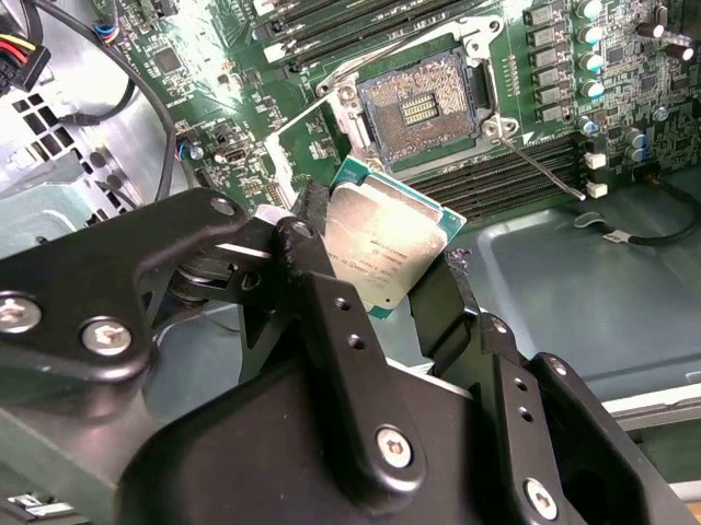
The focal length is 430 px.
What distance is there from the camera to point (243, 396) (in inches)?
2.67

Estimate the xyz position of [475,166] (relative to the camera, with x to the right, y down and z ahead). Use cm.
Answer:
(7.7, -5.7, 26.4)

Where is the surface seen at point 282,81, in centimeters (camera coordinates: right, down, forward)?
(-3.7, -9.9, 24.0)

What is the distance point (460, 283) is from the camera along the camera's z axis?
0.135m

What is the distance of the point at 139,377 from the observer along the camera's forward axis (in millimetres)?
63

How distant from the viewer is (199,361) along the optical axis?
290 millimetres

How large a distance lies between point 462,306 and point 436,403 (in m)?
0.046

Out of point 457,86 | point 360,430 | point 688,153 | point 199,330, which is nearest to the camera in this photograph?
point 360,430

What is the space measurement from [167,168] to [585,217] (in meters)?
0.247

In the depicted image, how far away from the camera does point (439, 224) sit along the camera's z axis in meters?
0.146

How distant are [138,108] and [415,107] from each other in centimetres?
16.7

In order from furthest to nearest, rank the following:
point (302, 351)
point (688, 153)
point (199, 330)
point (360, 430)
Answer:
point (199, 330) > point (688, 153) > point (302, 351) > point (360, 430)

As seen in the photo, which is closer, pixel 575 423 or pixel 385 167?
pixel 575 423

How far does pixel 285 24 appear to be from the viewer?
0.722 ft

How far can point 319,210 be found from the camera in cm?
13.0

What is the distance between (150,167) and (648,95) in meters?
0.304

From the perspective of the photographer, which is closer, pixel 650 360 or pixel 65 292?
pixel 65 292

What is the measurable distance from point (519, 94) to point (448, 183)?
0.063 m

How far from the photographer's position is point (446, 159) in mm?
262

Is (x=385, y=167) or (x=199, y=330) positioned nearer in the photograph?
(x=385, y=167)

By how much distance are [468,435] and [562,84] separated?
0.732ft

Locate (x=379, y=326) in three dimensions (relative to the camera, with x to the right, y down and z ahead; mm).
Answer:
(18, 39, 255)

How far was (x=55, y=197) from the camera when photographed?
0.631 feet
